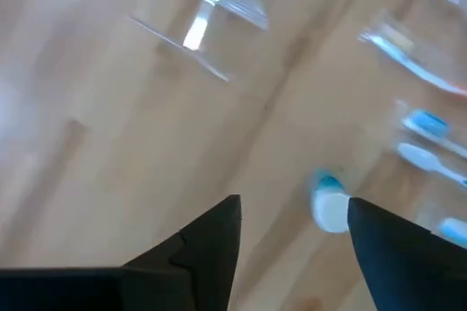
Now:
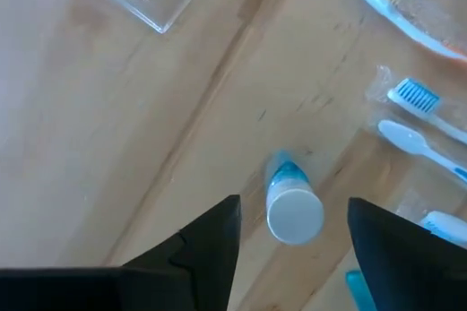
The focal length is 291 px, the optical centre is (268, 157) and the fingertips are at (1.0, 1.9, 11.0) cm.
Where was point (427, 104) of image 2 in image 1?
[437, 130]
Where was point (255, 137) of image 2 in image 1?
[299, 157]
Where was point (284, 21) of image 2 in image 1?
[319, 68]
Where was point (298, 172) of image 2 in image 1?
[336, 183]
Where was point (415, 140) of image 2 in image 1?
[429, 159]
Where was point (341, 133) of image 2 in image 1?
[367, 153]
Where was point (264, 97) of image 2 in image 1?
[305, 127]
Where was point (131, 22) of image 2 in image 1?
[201, 72]
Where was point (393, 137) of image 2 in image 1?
[410, 157]
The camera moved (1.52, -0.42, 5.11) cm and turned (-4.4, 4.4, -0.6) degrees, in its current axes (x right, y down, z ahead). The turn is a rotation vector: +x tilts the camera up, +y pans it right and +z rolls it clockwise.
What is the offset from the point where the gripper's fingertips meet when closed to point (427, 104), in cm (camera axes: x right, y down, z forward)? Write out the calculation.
In image 1: (437, 130)
Lens distortion: small, but the parallax is too slight for a reliable depth
Estimated depth ≈ 18.3 cm
Right of the camera = (x - centre x) * depth / focal length = (427 - 268) * 18.3 / 291 = 10.0 cm
Down from the camera = (y - centre y) * depth / focal length = (104 - 157) * 18.3 / 291 = -3.3 cm
Offset = (right, down, depth) - fingertips = (10.0, -3.3, 18.3) - (1.0, 1.9, 11.0) = (9.0, -5.2, 7.3) cm
Is that point where the fingertips would close? no
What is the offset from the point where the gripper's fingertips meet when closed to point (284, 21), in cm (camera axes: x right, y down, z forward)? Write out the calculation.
In image 1: (319, 68)
Lens distortion: small
Corrected for the turn = (319, 68) rotated by (4.4, -4.4, 0.6) degrees = (298, 44)
Parallax in y = 44 - 21 = 23 px
Pixels from centre = 44 - 157 = -113 px
Depth = (focal length * move down - pixels from centre * move ahead) / parallax = (291 * (-0.42) - (-113) * 5.11) / 23 = (-122.22 - (-577.43)) / 23 = 455.21 / 23 = 19.8 cm
Right of the camera = (x - centre x) * depth / focal length = (284 - 268) * 19.8 / 291 = 1.1 cm
Down from the camera = (y - centre y) * depth / focal length = (21 - 157) * 19.8 / 291 = -9.3 cm
Offset = (right, down, depth) - fingertips = (1.1, -9.3, 19.8) - (1.0, 1.9, 11.0) = (0.1, -11.2, 8.8) cm
Is that point where the fingertips would close? no
